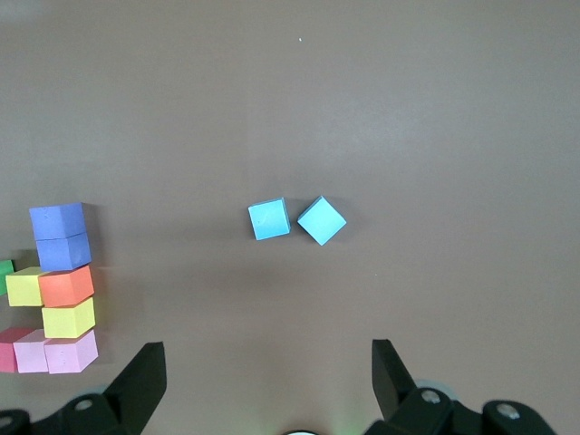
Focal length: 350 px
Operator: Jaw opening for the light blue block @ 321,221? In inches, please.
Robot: Something like 2.5 inches.
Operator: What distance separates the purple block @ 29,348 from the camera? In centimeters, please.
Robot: The purple block @ 29,348 sits about 66.2 centimeters away.
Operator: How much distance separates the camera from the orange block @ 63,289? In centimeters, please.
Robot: Approximately 64.5 centimeters.
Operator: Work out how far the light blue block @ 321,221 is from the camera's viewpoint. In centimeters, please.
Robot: 60.9 centimeters or so.
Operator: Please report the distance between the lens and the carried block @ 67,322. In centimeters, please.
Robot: About 65.5 centimeters from the camera.
